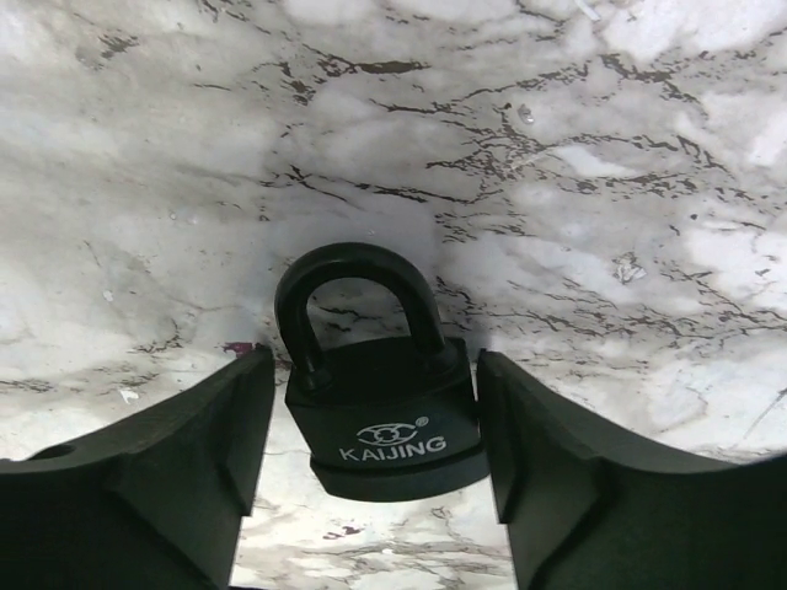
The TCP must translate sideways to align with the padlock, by 0.3 centimetres to the right.
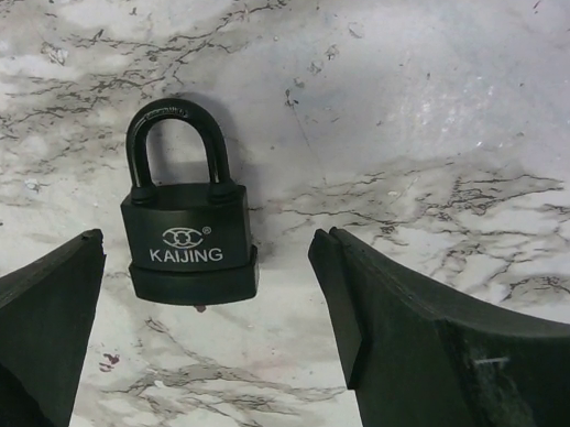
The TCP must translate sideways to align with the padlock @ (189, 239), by 1.1 centimetres to the left.
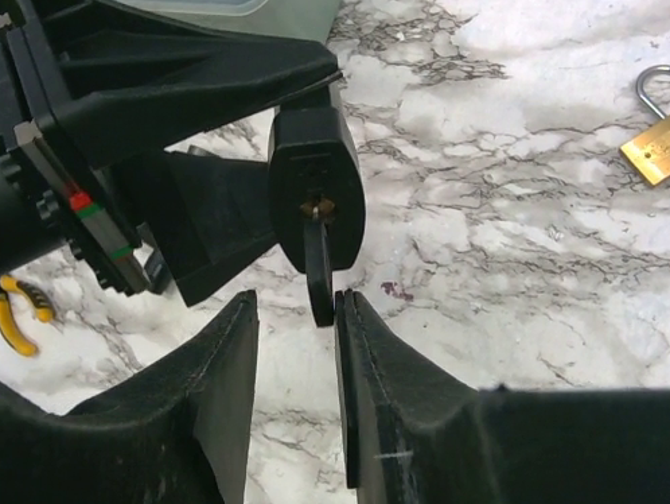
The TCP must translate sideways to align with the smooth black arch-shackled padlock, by 0.4 centimetres to the right.
